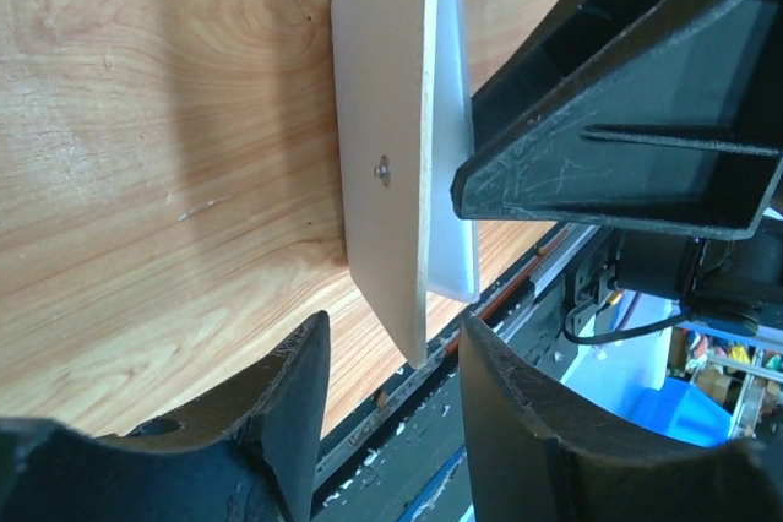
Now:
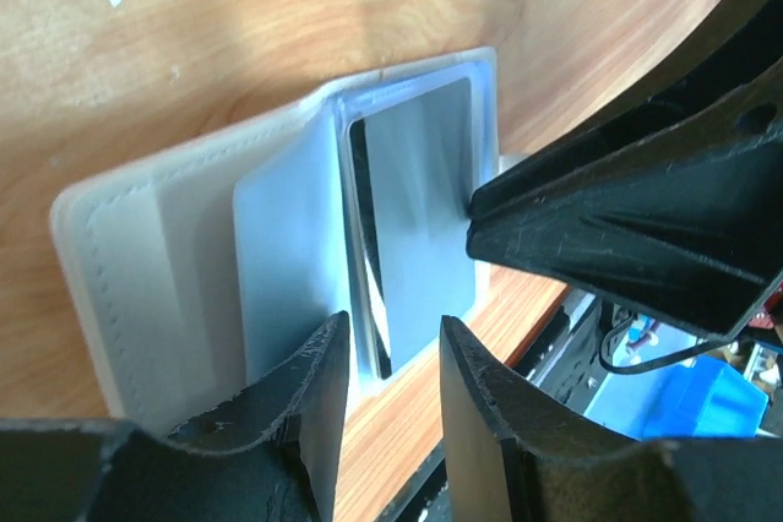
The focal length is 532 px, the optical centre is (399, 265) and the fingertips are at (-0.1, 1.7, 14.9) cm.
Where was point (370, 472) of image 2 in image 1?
[342, 364]
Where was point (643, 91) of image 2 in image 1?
[573, 0]
